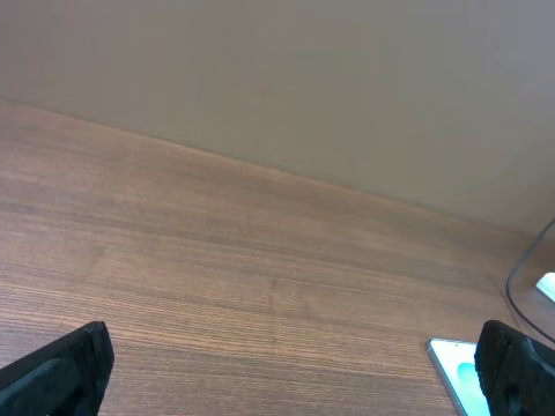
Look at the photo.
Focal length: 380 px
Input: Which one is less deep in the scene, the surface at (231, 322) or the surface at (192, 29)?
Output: the surface at (231, 322)
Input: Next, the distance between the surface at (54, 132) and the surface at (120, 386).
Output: 0.393 meters
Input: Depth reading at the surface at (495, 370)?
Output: 0.085 meters
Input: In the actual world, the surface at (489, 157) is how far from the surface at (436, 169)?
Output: 0.100 meters
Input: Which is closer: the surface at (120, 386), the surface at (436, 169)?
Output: the surface at (120, 386)
